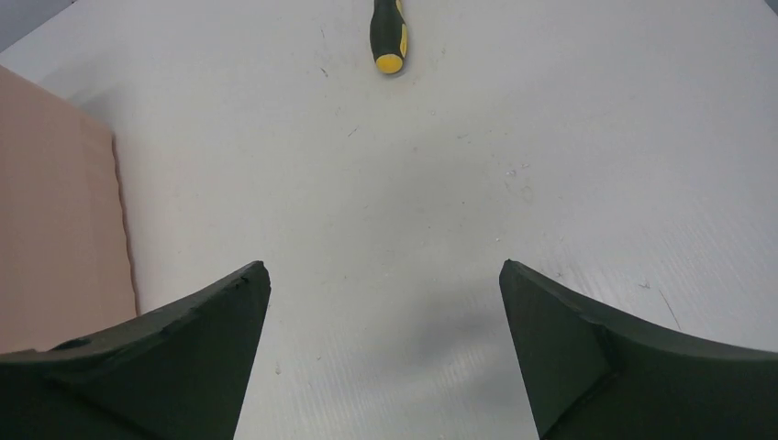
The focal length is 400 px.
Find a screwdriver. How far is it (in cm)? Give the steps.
Position in the image: (387, 23)
Edges: (370, 37), (407, 37)
Size in pixels = 407 - 370 = 37 px
Actual size ≈ 2.9 cm
Distance = focal length · actual size / size in pixels = 400 · 2.9 / 37 = 31.4 cm
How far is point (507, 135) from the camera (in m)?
0.284
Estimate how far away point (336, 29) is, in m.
0.354
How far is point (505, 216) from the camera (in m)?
0.272
